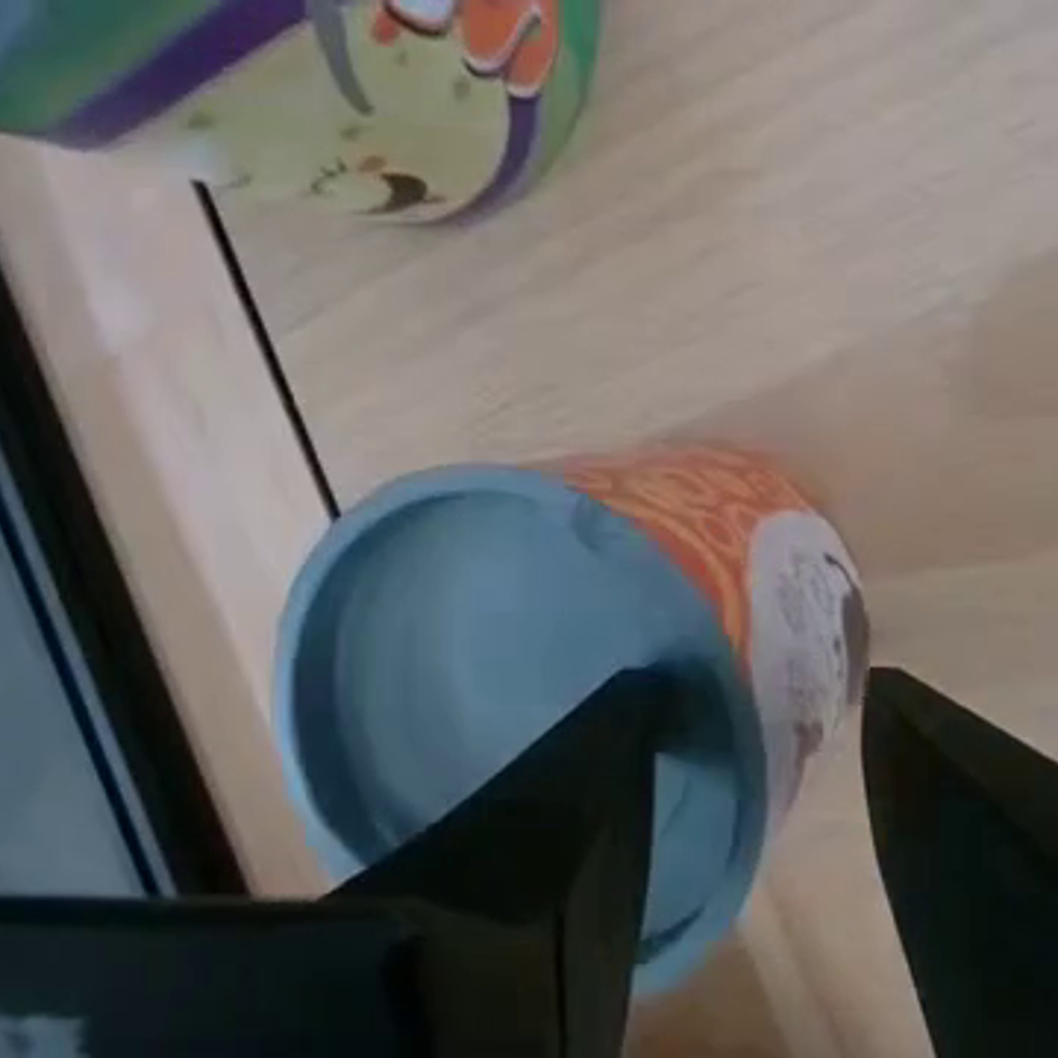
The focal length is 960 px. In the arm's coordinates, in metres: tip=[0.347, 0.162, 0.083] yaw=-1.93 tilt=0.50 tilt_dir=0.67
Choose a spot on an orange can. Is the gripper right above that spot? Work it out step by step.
Orange can: pixel (598, 662)
Going straight down, the gripper lands at: (755, 706)
Error right in the image ≈ -0.016 m
Error up in the image ≈ 0.006 m
Image right, in the arm's axes = (cos(yaw), sin(yaw)) = (cos(-1.93), sin(-1.93)) = (-0.352, -0.936)
Image up, in the arm's axes = (-sin(yaw), cos(yaw)) = (0.936, -0.352)
Move = error right × image right + error up × image up = -0.016 × (-0.352, -0.936) + 0.006 × (0.936, -0.352) = (0.011, 0.013) m
New position = tip + move = (0.347, 0.162) + (0.011, 0.013) = (0.358, 0.175) m
Length of the move = √(0.011² + 0.013²) = 0.017 m
Lined up (within 0.02 m)? 0.017 < 0.02, so yes
